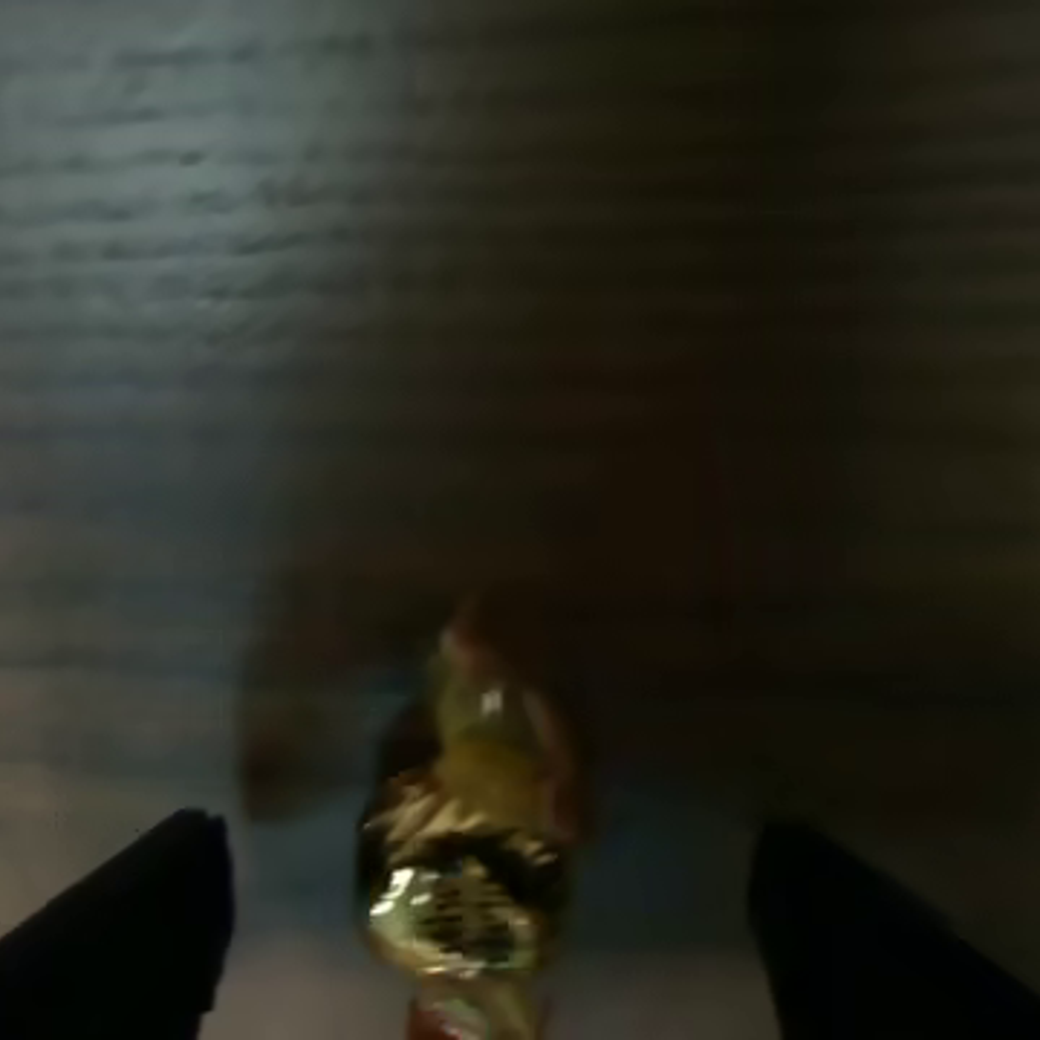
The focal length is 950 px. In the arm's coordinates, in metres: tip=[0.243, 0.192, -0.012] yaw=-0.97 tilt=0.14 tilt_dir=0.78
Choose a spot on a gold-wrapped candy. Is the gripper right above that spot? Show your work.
Gold-wrapped candy: at (463, 839)
Where the gripper would land: (506, 819)
Offset right in the image ≈ -0.004 m
Offset up in the image ≈ 0.001 m
Image right, in the arm's axes = (cos(yaw), sin(yaw)) = (cos(-0.97), sin(-0.97)) = (0.565, -0.825)
Image up, in the arm's axes = (-sin(yaw), cos(yaw)) = (0.825, 0.565)
Move = offset right × image right + offset up × image up = -0.004 × (0.565, -0.825) + 0.001 × (0.825, 0.565) = (-0.001, 0.004) m
New position = tip + move = (0.243, 0.192) + (-0.001, 0.004) = (0.242, 0.196) m
Distance to move = √((-0.001)² + 0.004²) = 0.004 m
Lined up (within 0.02 m)? 0.004 < 0.02, so yes
